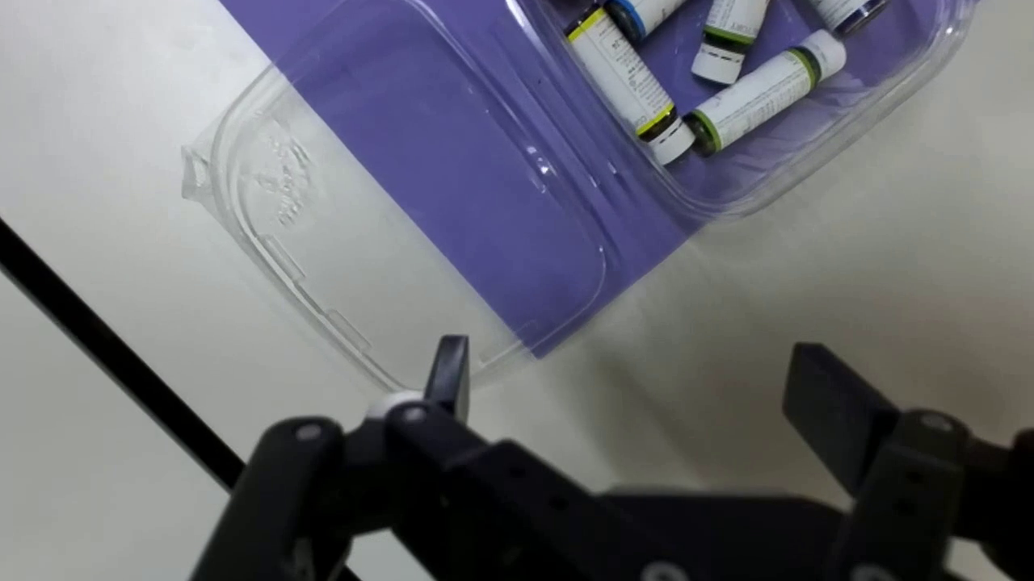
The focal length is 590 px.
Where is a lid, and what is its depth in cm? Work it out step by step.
Pixel: (393, 186)
Endpoints: (272, 67), (549, 347)
Size in pixels = √((549 − 272)² + (347 − 67)²) = 394 px
Real size ≈ 19.3 cm
Distance from the camera = focal length × real size ÷ size in pixels = 590 × 19.3 ÷ 394 = 28.9 cm
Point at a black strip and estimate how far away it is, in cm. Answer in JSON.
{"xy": [23, 265], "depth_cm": 28.9}
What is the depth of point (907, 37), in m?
0.30
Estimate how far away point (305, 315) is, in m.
0.30
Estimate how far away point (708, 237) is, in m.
0.32
